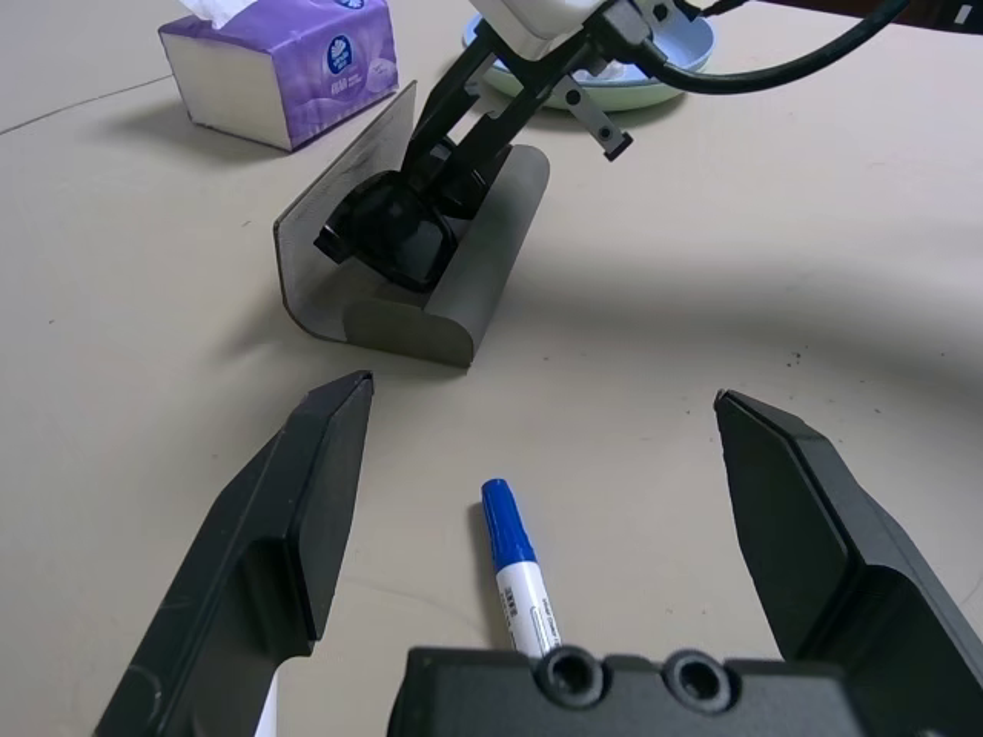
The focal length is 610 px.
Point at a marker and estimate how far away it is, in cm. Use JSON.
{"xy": [527, 607], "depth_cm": 17.9}
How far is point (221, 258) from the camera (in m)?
0.313
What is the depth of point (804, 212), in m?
0.357
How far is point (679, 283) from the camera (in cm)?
31.0
